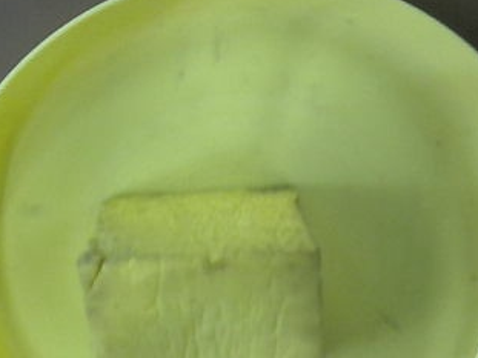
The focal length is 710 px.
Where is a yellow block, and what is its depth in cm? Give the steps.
Pixel: (212, 346)
Edge pixels: (93, 348), (320, 332)
Span in pixels = √((320 - 93)² + (348 - 332)²) = 228 px
Real span ≈ 5.3 cm
Depth = focal length · real span / span in pixels = 710 · 5.3 / 228 = 16.5 cm
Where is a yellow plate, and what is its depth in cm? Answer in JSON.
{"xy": [414, 131], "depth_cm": 21.1}
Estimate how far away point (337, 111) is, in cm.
21.2
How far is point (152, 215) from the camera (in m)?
0.20
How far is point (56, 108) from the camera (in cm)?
21.2
